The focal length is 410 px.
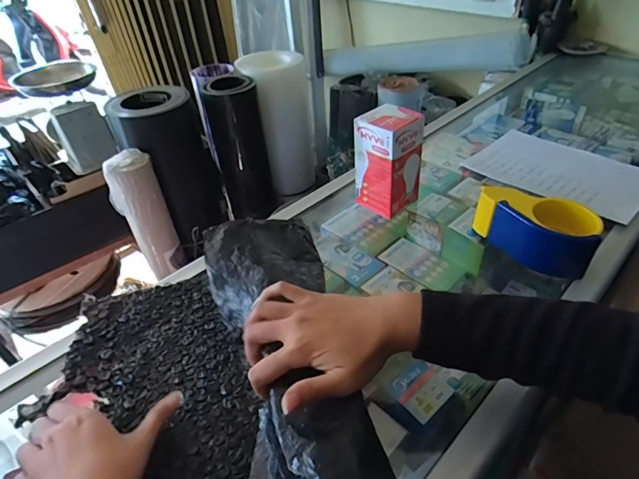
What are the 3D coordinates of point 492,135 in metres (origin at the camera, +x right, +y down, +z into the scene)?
(0.386, -0.233, 0.907)

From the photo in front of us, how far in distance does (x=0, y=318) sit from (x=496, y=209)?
1.812 meters

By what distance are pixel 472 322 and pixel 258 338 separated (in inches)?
6.56

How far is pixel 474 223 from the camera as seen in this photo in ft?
1.747

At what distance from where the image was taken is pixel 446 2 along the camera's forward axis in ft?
4.314

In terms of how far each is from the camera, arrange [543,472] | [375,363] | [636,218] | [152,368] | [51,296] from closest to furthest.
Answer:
[375,363], [152,368], [636,218], [543,472], [51,296]

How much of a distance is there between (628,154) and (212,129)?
3.748ft

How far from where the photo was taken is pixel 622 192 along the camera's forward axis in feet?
1.970

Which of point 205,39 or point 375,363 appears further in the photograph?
point 205,39

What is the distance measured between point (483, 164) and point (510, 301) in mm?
431

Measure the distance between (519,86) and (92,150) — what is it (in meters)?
1.432

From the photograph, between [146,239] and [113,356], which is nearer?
[113,356]

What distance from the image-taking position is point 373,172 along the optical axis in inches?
21.90

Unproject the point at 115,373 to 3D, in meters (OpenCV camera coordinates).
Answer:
(-0.199, 0.131, 0.413)

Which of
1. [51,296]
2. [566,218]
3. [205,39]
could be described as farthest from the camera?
[205,39]

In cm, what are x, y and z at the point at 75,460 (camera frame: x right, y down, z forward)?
(-16.4, 15.0, 28.6)

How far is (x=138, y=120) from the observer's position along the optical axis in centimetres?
116.8

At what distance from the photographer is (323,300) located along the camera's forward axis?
0.336 m

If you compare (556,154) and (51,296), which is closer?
(556,154)

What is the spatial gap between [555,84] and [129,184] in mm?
1216

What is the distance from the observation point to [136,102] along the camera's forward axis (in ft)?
4.146

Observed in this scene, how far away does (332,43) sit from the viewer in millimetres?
1791

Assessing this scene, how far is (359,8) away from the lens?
5.511 feet
